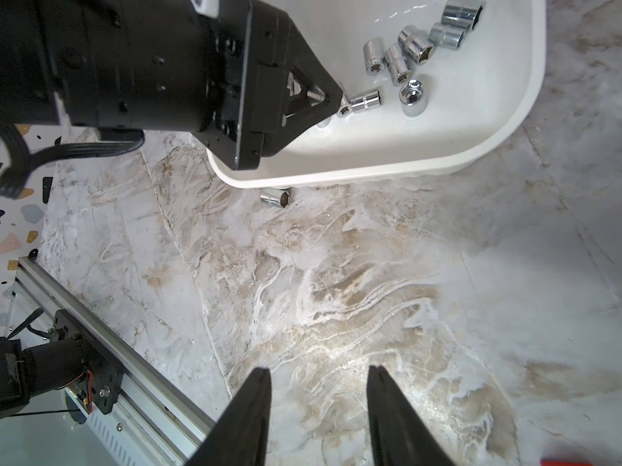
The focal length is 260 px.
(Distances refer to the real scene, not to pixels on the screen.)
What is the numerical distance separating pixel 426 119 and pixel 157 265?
0.364 meters

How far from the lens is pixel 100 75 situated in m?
0.094

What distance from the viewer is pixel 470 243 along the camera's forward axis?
0.646ft

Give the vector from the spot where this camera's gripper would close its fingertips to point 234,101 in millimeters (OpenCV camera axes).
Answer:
(-39, -106, 26)

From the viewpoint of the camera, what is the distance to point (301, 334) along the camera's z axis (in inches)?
10.19

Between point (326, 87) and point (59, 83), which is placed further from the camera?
point (326, 87)

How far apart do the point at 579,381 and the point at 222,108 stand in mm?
264

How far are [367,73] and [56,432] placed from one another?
0.694 meters

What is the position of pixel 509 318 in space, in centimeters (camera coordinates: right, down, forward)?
(14.3, 5.7, 18.3)

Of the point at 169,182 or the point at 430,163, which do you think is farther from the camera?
the point at 169,182

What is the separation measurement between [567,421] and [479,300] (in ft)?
0.276

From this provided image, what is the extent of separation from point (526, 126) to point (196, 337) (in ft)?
1.241

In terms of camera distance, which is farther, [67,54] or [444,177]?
[444,177]

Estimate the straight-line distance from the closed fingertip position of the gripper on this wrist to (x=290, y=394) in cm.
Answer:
19.4

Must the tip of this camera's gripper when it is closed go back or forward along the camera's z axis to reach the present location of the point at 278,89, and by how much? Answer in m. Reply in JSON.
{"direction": "forward", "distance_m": 0.022}

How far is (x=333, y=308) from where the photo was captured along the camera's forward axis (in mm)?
245

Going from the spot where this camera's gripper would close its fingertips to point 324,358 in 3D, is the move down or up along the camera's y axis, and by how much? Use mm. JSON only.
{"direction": "down", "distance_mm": 60}

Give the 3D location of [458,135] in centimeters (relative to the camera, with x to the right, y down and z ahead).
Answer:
(11.7, -7.2, 20.2)

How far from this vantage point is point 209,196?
327mm

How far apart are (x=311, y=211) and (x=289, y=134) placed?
11.6 cm

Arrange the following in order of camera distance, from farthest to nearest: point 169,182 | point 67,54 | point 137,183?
point 137,183, point 169,182, point 67,54

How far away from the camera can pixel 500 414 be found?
0.183 m

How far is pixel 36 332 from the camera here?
45.3 centimetres

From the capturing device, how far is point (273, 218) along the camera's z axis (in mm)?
282

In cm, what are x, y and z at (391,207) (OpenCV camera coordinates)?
(7.0, -2.1, 22.6)

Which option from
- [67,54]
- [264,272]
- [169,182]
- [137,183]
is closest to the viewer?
[67,54]

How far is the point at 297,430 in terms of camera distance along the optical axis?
0.255 metres
